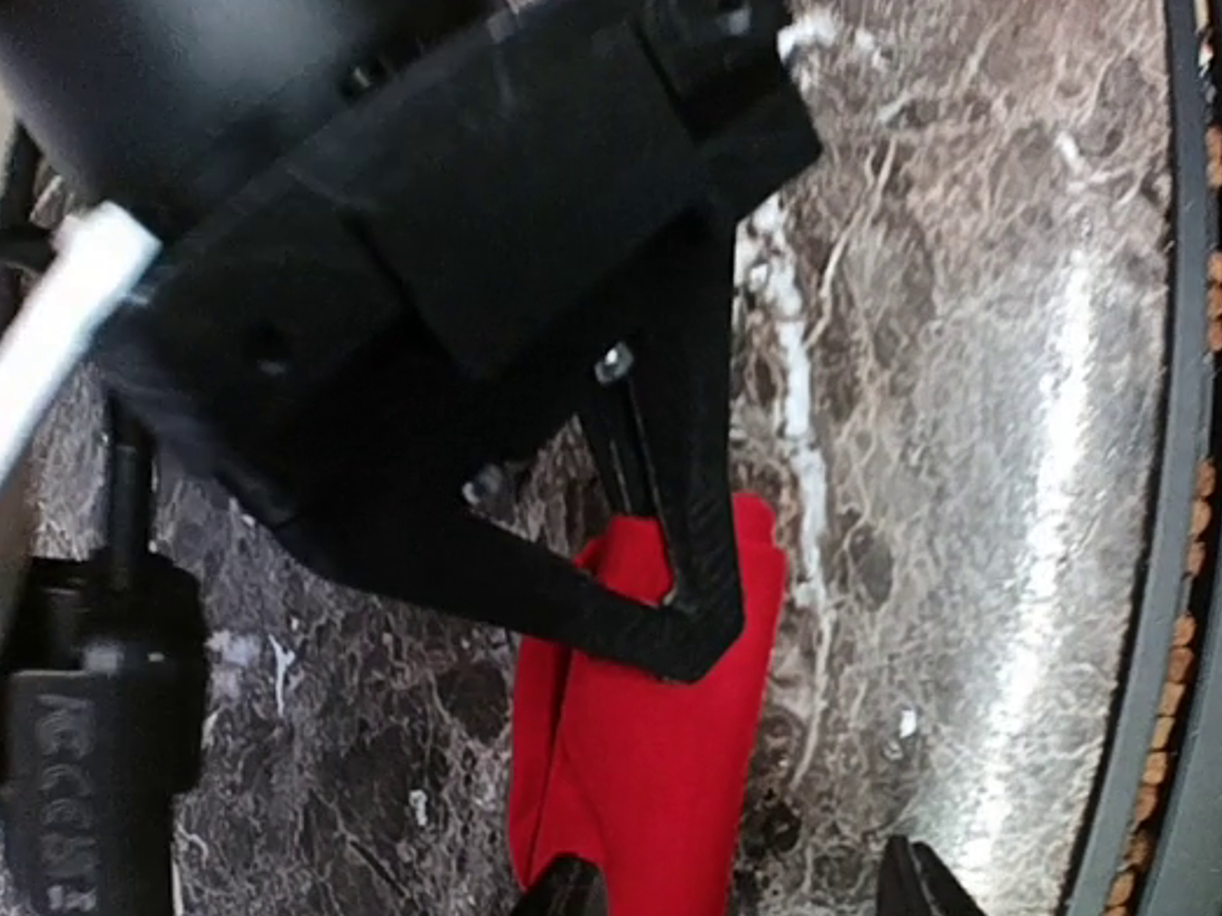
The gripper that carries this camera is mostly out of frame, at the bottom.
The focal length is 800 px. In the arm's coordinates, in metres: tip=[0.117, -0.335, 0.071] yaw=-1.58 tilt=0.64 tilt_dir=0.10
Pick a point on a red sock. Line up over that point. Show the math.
Red sock: at (632, 760)
Where the gripper would land: (762, 788)
Offset right in the image ≈ -0.021 m
Offset up in the image ≈ 0.011 m
Image right, in the arm's axes = (cos(yaw), sin(yaw)) = (cos(-1.58), sin(-1.58)) = (-0.009, -1.000)
Image up, in the arm's axes = (-sin(yaw), cos(yaw)) = (1.000, -0.009)
Move = offset right × image right + offset up × image up = -0.021 × (-0.009, -1.000) + 0.011 × (1.000, -0.009) = (0.011, 0.021) m
New position = tip + move = (0.117, -0.335) + (0.011, 0.021) = (0.128, -0.314) m
Distance to move = √(0.011² + 0.021²) = 0.024 m
Already lined up (within 0.02 m)? 0.024 ≥ 0.02, so no
